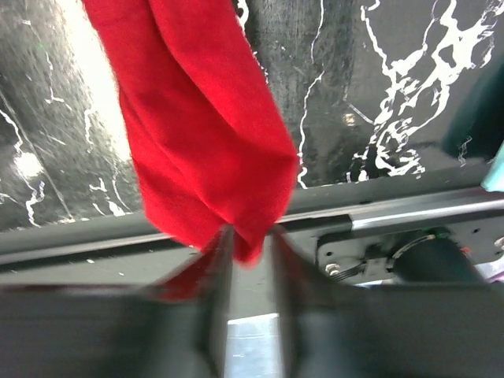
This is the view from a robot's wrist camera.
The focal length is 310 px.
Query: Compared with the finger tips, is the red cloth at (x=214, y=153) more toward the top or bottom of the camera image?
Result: Top
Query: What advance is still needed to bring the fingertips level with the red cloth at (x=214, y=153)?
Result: Roughly 4.6 cm
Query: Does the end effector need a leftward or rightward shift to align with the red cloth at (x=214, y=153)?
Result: Left
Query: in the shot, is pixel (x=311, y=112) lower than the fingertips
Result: No
